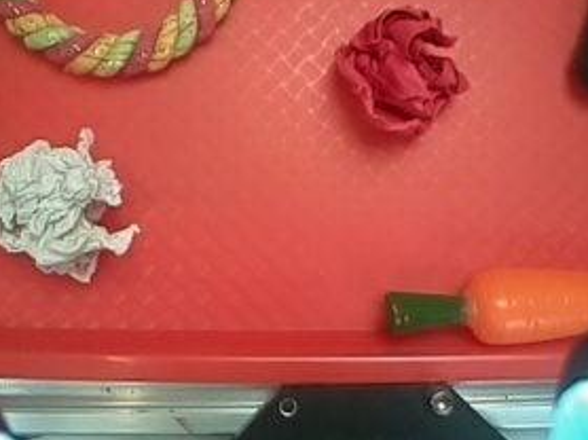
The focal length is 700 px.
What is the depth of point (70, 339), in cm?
27.8
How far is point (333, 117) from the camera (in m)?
0.29
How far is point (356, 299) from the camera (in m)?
0.28
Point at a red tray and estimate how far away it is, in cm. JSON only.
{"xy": [297, 341], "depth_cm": 27.7}
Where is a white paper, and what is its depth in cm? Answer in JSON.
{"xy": [56, 206], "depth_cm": 24.8}
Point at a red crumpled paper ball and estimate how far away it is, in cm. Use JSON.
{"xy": [400, 70], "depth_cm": 25.7}
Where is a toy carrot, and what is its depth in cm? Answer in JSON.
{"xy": [548, 305], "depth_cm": 26.5}
